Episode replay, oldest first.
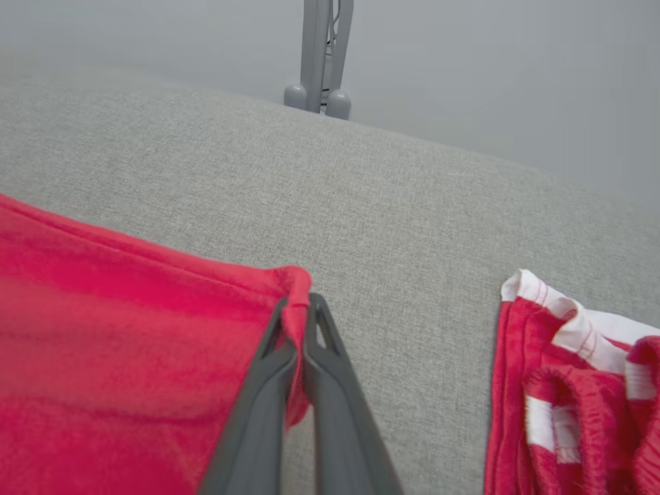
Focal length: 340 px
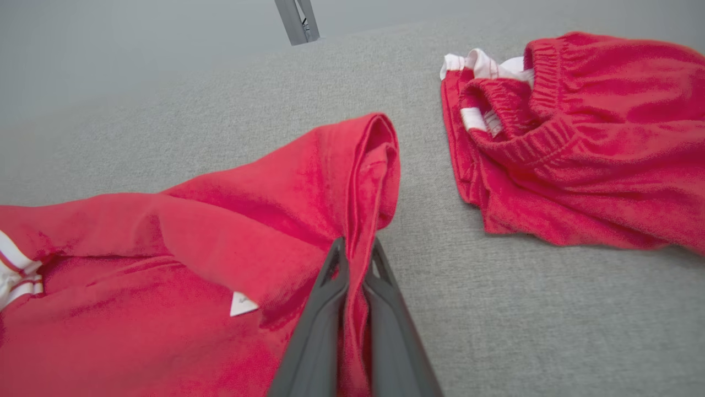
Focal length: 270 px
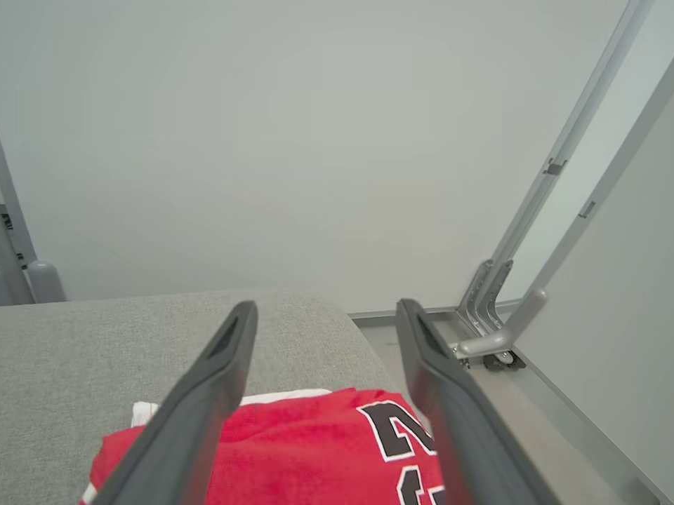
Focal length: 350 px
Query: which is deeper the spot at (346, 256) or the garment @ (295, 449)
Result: the spot at (346, 256)
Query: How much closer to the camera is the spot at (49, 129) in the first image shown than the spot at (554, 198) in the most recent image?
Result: 22.0 inches
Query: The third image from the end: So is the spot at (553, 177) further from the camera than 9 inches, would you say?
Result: yes
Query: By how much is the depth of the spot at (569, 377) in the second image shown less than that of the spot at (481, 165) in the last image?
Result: 24.0 inches
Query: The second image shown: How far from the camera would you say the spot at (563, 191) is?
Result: 5.4 inches
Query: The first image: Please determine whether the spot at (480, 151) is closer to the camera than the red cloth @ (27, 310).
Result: no
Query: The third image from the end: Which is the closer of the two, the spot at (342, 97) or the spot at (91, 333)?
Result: the spot at (91, 333)
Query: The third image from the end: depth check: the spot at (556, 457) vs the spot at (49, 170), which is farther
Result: the spot at (49, 170)
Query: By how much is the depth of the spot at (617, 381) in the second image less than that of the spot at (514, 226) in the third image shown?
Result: 28.7 inches
